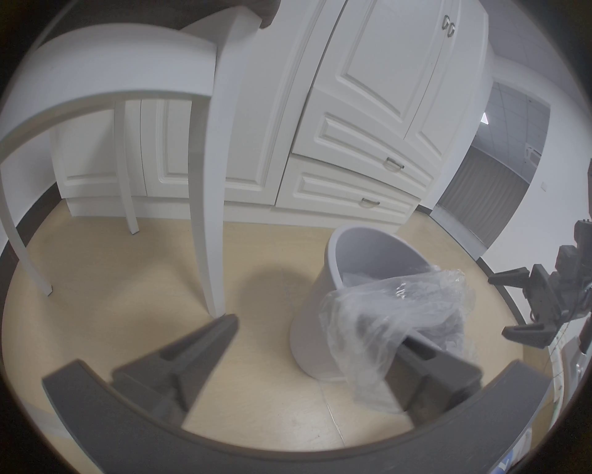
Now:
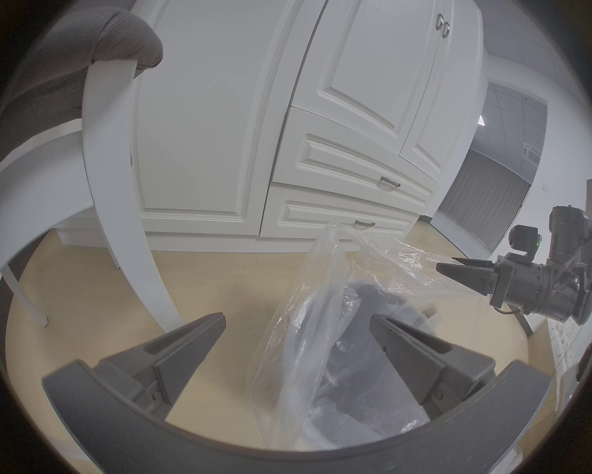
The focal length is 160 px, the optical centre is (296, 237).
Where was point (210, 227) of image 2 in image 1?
[229, 194]
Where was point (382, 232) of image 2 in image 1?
[386, 212]
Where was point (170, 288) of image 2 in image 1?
[188, 251]
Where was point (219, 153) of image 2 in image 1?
[246, 123]
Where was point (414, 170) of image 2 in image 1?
[417, 154]
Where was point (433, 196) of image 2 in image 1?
[433, 183]
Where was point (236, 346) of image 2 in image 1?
[255, 303]
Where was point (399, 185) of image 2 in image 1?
[402, 167]
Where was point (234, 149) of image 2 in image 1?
[261, 120]
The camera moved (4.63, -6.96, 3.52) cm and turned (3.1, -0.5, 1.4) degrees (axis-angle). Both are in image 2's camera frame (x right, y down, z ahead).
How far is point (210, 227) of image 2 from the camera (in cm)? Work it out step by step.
Same point in image 1: (229, 194)
Lens distortion: too large to triangulate
Depth ≈ 41.7 cm
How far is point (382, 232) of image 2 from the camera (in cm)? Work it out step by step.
Same point in image 1: (386, 212)
Lens distortion: too large to triangulate
Depth ≈ 68.2 cm
